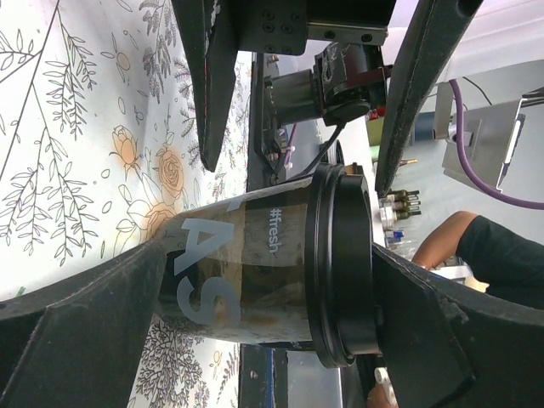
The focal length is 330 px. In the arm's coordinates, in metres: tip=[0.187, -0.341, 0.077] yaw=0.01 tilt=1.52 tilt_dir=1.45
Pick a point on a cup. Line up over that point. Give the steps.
Cup: at (269, 265)
Spot straight below the gripper: (144, 264)
Offset right in the image ≈ -0.013 m (measured parallel to the ground, though from here the point appears right of the landing spot)
Offset up in the image ≈ -0.015 m
Image right, in the arm's axes = (cos(yaw), sin(yaw)) = (cos(0.01), sin(0.01)) = (1.000, 0.010)
Image up, in the arm's axes = (-sin(yaw), cos(yaw)) = (-0.010, 1.000)
Move = offset right × image right + offset up × image up = -0.013 × (1.000, 0.010) + (-0.015) × (-0.010, 1.000) = (-0.013, -0.015) m
New position = tip + move = (0.187, -0.341) + (-0.013, -0.015) = (0.174, -0.356) m
Length of the move = √((-0.013)² + (-0.015)²) = 0.01985 m
Already lined up (within 0.02 m)? 0.01985 < 0.02, so yes
